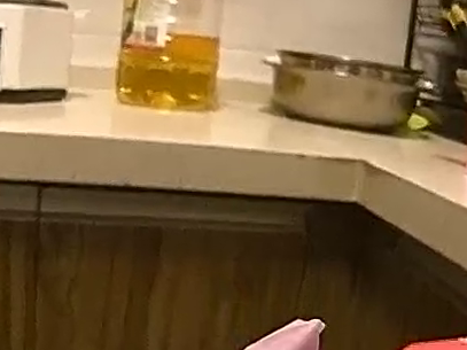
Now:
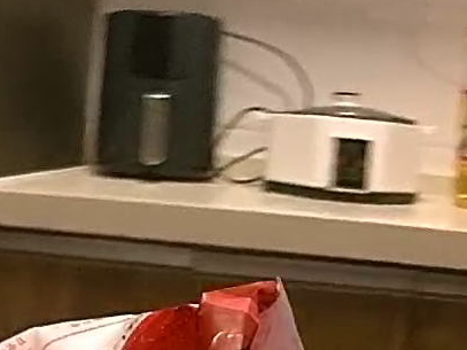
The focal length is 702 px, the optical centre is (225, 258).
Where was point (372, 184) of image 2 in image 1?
[5, 80]
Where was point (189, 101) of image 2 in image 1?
out of view
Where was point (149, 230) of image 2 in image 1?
out of view
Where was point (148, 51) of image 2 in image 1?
out of view
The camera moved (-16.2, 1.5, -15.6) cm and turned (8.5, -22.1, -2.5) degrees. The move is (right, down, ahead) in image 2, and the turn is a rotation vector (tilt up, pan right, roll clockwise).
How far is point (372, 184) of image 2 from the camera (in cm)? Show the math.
Match in image 1: (5, 80)
Lens distortion: too large to triangulate
Depth by eye ≈ 108.9 cm
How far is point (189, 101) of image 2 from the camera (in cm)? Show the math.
Match in image 1: out of view, so can't triangulate
Depth by eye ≈ 120.1 cm
